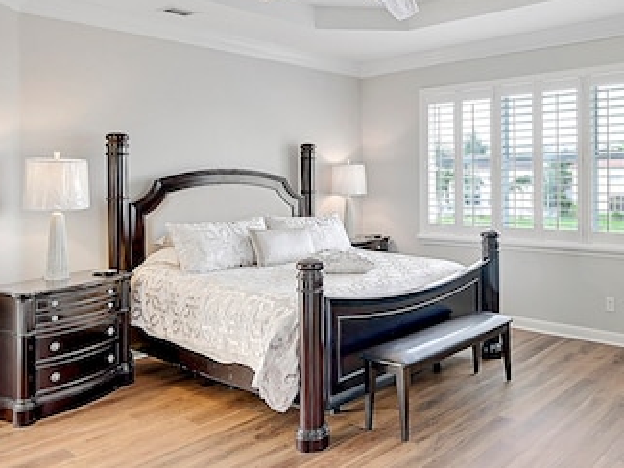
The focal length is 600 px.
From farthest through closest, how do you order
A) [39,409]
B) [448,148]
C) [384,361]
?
[448,148] → [39,409] → [384,361]

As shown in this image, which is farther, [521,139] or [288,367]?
[521,139]

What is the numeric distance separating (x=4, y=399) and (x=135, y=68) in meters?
2.48

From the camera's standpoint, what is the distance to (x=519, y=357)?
4.54m

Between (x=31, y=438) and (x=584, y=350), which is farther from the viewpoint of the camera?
(x=584, y=350)

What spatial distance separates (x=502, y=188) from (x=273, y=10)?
255 cm

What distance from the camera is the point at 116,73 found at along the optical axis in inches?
191

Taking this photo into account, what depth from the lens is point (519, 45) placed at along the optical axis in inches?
198

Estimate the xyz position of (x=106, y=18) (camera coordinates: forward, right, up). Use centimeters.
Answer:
(471, -148, 162)

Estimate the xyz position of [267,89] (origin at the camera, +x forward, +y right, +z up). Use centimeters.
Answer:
(580, -39, 139)

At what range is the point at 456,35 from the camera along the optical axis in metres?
5.10

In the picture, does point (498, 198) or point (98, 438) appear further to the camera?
point (498, 198)

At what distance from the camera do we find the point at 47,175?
4095 mm

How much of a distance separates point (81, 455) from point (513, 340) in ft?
10.7

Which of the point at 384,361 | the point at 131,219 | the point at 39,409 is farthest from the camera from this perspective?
the point at 131,219

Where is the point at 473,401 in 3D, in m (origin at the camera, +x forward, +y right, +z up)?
(3.76, 1.02, -1.05)

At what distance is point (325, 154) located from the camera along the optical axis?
6296 mm

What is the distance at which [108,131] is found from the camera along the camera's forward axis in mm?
4858

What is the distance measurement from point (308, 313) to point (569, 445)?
154cm

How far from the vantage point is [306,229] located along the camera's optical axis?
5156mm

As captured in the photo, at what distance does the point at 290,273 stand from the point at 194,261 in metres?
0.68

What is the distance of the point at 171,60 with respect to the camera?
5.13 metres

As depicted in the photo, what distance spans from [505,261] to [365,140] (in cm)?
211
